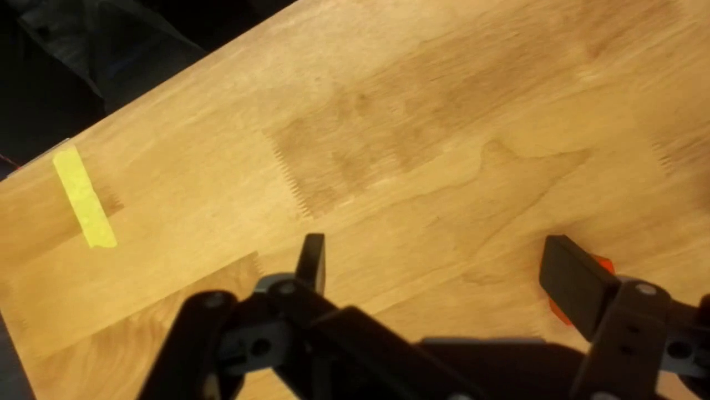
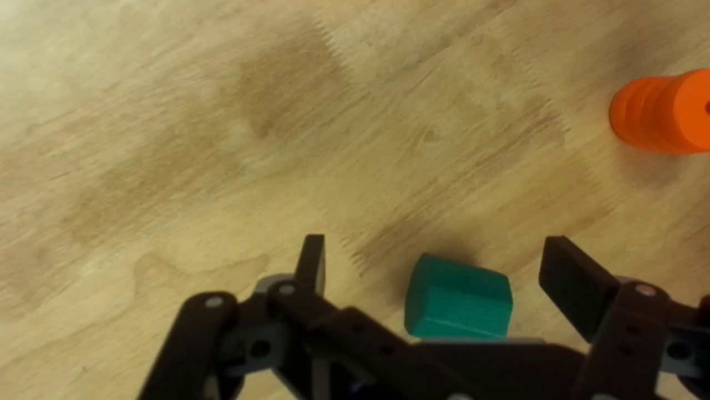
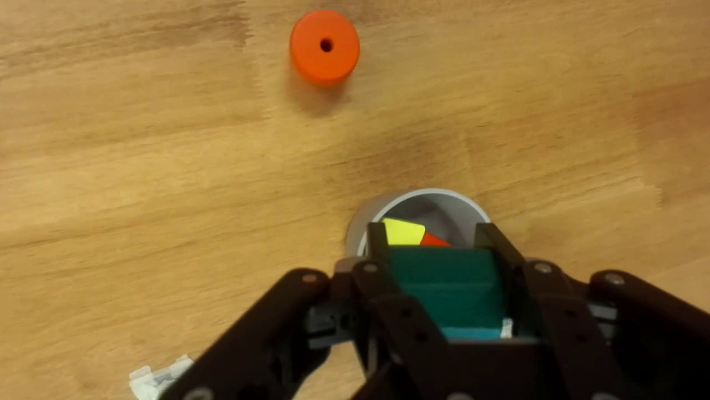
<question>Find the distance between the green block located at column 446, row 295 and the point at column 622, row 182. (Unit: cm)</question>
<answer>26.7 centimeters</answer>
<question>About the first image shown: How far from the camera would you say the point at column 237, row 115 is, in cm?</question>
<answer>30.1 centimeters</answer>
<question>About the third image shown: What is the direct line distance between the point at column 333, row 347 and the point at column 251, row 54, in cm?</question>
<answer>20.1 centimeters</answer>
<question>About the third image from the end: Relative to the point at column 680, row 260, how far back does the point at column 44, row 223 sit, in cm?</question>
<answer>8.2 centimeters</answer>
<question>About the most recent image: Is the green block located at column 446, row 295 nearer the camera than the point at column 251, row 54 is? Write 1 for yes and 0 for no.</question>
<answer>1</answer>
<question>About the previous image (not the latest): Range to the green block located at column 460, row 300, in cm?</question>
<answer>17.7 centimeters</answer>
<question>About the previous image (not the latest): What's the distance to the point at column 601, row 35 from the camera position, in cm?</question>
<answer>21.9 centimeters</answer>
